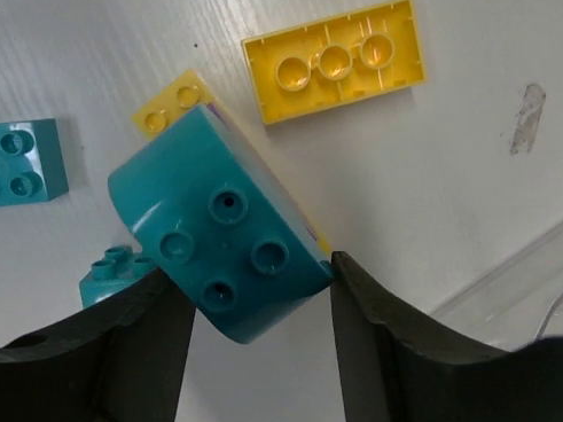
**Which side of the teal rounded plastic brick at [208, 211], right or left in the camera view, faces away from the yellow lego at [358, 55]?**
Left.

**Cropping in from just one edge, from which edge, bottom or top, would the teal rounded plastic brick at [208, 211] survive longer than the yellow lego at [358, 55]?**
Top.

**If the teal rounded plastic brick at [208, 211] were moved halfway toward the yellow lego at [358, 55], would it then be right of the yellow lego at [358, 55] in the camera's view?**
No.

**Scanning this photo from top to bottom, which do you reach first, the yellow lego at [358, 55] or the teal rounded plastic brick at [208, 211]?**
The yellow lego.

**Suppose the teal rounded plastic brick at [208, 211] and the yellow lego at [358, 55] traded spots. Would the teal rounded plastic brick at [208, 211] then be farther from the camera than the yellow lego at [358, 55]?**
Yes.

